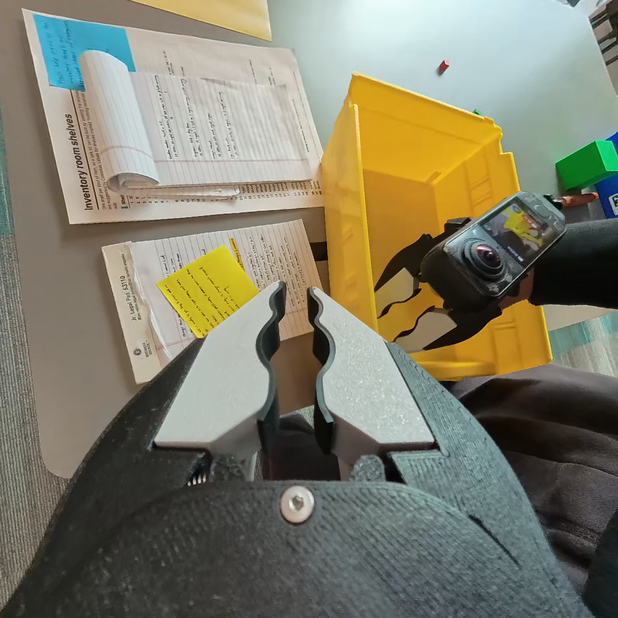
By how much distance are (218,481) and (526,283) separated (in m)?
0.29

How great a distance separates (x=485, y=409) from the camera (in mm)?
343

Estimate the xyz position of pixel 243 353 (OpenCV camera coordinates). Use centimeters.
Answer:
(-2.2, 1.5, 8.9)

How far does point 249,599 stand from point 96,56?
398mm

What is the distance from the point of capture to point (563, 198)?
533 mm

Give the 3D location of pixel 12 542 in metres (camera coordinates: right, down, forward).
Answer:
(-0.773, 0.608, 0.682)

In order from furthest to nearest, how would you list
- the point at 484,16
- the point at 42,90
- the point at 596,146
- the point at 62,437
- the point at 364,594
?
the point at 484,16, the point at 596,146, the point at 42,90, the point at 62,437, the point at 364,594

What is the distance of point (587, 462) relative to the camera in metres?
0.25

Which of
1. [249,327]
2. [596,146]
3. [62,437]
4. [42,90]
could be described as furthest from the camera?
[596,146]

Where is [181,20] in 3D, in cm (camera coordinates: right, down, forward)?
(-14.9, -33.3, 32.4)

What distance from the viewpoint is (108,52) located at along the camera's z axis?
28.4cm

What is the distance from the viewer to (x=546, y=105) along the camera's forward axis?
604 mm

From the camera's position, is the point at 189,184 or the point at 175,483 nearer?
the point at 175,483

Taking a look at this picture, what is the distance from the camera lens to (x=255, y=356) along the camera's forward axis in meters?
0.09

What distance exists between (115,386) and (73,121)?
0.819 ft

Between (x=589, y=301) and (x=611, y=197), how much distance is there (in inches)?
21.66

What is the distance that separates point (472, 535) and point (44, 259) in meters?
0.32

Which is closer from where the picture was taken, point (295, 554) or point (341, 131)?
point (295, 554)

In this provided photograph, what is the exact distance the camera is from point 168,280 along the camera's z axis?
0.859ft

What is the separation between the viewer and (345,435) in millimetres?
69

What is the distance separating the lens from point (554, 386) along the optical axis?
0.33m

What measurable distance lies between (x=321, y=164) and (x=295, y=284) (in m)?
0.17

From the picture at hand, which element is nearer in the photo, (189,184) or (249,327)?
(249,327)
